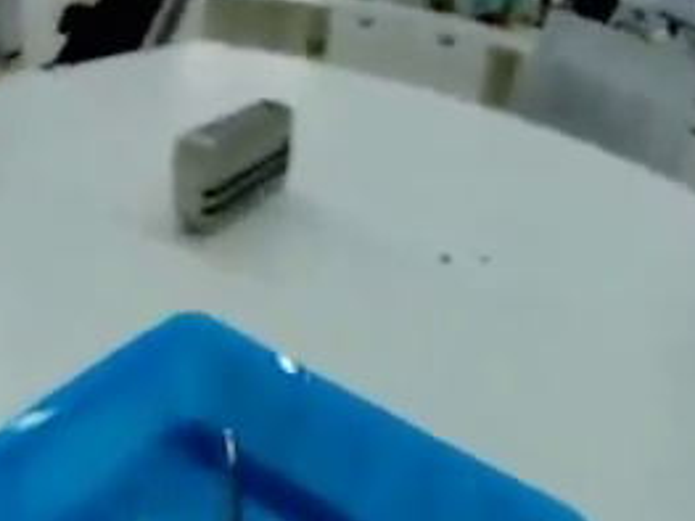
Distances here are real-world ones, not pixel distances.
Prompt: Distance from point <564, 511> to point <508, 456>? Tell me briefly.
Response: Straight line: 8.9 centimetres.

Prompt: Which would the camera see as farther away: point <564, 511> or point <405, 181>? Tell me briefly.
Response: Point <405, 181> sits farther back.

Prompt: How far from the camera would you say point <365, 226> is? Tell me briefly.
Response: It's about 41.8 centimetres away.

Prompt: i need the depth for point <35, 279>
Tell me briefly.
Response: It's 29.2 centimetres away.

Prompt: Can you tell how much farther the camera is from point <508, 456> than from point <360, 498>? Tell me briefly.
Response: Depth difference is 5.7 centimetres.

